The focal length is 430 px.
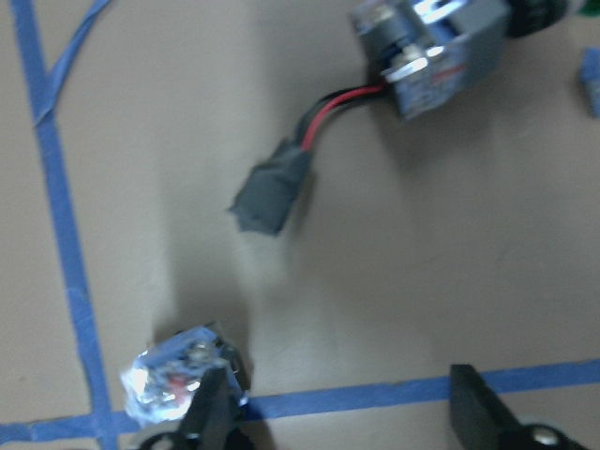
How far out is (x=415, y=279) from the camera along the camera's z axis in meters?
0.173

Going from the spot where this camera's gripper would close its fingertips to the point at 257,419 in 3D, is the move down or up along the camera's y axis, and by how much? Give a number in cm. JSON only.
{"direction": "down", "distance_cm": 2.2}

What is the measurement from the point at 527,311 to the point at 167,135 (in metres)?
0.159

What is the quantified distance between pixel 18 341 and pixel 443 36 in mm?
198

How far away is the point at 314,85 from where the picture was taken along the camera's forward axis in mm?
169

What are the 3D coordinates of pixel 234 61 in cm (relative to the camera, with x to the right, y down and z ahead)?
(-2.6, -6.4, 16.9)

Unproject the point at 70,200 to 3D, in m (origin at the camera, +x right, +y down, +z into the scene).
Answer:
(-0.094, -0.011, 0.176)

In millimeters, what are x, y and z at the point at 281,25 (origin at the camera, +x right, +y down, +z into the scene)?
(-8, -78, 168)

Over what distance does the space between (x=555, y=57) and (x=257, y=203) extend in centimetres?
12.6

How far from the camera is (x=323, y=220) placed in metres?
0.172

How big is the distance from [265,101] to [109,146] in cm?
6.5

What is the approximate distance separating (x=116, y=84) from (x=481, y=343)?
0.583ft

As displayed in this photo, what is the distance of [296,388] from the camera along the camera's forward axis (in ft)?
0.583

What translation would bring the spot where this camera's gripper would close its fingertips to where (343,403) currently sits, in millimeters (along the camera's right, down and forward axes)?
(4, 15, 17)

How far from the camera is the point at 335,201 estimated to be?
17.2 centimetres

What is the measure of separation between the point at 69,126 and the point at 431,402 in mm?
183

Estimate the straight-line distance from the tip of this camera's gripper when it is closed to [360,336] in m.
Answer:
0.023

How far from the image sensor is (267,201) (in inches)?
6.20

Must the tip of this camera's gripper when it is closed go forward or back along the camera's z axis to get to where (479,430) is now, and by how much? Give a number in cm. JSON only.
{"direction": "back", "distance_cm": 3.7}

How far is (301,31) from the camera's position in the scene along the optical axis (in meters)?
0.168

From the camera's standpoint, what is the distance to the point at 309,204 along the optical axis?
0.172 meters

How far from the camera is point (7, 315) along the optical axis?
180 millimetres
